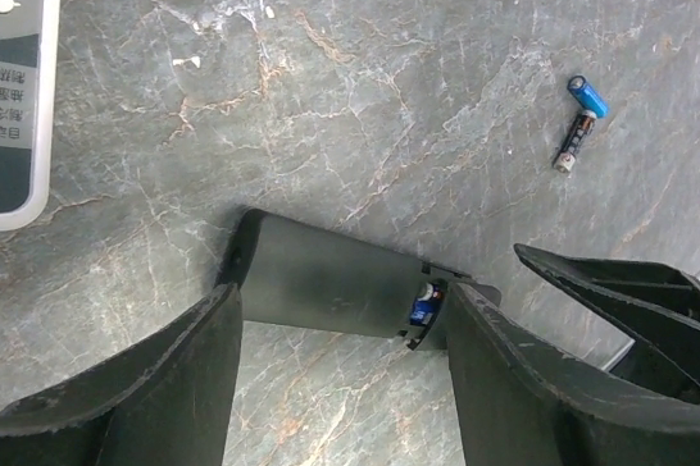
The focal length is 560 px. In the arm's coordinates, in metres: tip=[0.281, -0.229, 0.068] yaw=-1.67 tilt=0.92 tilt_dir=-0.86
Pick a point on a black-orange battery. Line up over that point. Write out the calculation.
Black-orange battery: at (583, 120)
Going straight down, the gripper lands at: (243, 252)
Error right in the picture ≈ 0.244 m
Error up in the picture ≈ 0.029 m
Picture right, in the arm's axes = (cos(yaw), sin(yaw)) = (cos(-1.67), sin(-1.67)) = (-0.099, -0.995)
Picture up, in the arm's axes = (-sin(yaw), cos(yaw)) = (0.995, -0.099)
Move = error right * picture right + error up * picture up = 0.244 * (-0.099, -0.995) + 0.029 * (0.995, -0.099) = (0.005, -0.246) m
Target = tip + move = (0.281, -0.229) + (0.005, -0.246) = (0.286, -0.475) m
Distance to move = sqrt(0.005^2 + (-0.246)^2) = 0.246 m
Lined up before moving (within 0.02 m)? 0.246 >= 0.02, so no
